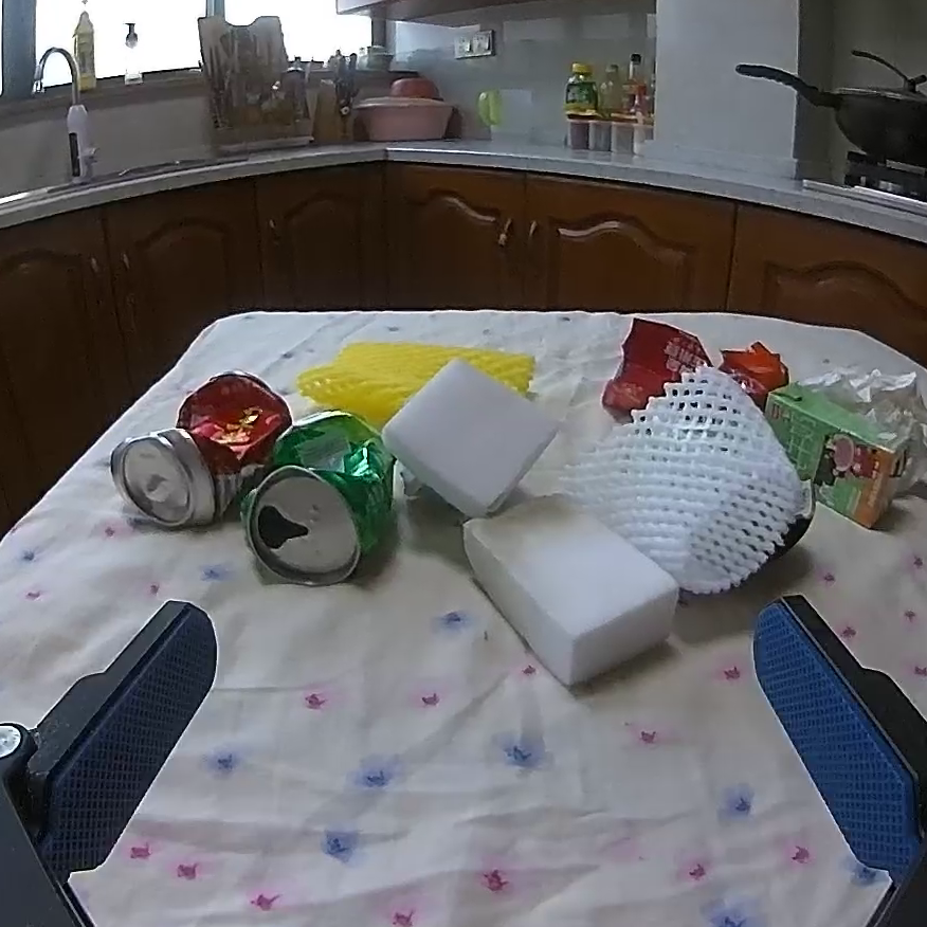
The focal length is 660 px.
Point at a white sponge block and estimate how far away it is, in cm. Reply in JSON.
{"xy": [567, 582], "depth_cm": 22.9}
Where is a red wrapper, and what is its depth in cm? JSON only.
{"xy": [656, 353], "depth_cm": 38.9}
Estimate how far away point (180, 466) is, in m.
0.284
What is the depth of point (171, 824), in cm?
15.7
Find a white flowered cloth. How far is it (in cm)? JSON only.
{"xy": [403, 859], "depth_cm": 15.7}
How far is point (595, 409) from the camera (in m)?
0.429
